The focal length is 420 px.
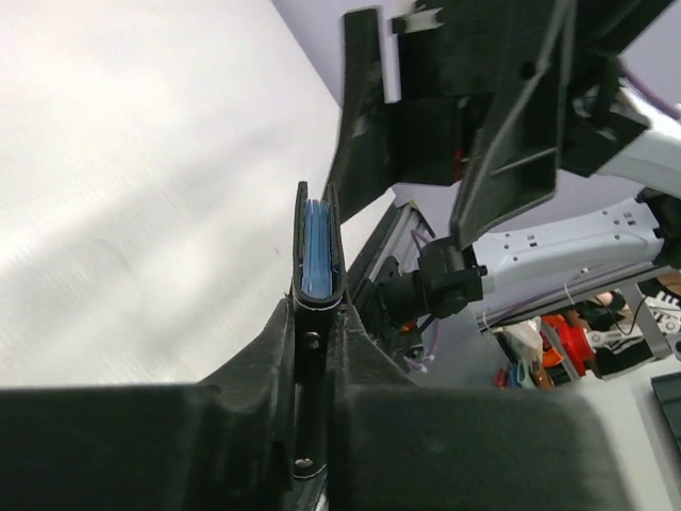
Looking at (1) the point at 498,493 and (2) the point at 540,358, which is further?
(2) the point at 540,358

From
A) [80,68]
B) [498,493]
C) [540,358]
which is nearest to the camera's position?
[498,493]

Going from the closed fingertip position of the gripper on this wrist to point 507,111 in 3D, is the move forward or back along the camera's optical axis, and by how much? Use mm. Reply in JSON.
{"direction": "forward", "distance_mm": 26}

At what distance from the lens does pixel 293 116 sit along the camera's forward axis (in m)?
0.603

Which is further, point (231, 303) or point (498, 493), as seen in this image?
point (231, 303)

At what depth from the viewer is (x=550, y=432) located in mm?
31

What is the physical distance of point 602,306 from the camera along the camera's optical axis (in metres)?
0.889

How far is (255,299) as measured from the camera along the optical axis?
40.4 centimetres

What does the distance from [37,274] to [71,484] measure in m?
0.293

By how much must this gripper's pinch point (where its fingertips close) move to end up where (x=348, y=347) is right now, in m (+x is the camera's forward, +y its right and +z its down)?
(-0.051, 0.008, 0.002)

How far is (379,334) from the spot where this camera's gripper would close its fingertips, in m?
0.398

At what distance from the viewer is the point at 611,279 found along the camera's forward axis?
74.5cm

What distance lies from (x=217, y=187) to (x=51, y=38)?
0.580 ft

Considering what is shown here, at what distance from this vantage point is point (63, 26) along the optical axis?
35.3cm

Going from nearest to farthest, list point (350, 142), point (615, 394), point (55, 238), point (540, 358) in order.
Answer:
point (350, 142) < point (55, 238) < point (540, 358) < point (615, 394)

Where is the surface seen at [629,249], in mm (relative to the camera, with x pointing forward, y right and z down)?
(447, 310, -12)

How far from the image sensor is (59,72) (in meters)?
0.331

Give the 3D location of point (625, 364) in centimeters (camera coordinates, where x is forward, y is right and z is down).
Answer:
(136.0, 93.0, 34.3)

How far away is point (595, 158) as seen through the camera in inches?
11.70

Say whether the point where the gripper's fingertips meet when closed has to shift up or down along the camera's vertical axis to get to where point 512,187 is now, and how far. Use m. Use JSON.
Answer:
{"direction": "up", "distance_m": 0.054}

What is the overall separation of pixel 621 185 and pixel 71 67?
2.500 feet

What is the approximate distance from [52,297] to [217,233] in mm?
157

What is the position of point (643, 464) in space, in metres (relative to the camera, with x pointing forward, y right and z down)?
(2.186, 1.591, 1.082)

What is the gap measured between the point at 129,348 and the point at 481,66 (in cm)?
28.4

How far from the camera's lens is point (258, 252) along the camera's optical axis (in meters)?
0.433

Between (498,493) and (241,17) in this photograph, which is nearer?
(498,493)

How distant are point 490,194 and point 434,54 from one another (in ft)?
0.307
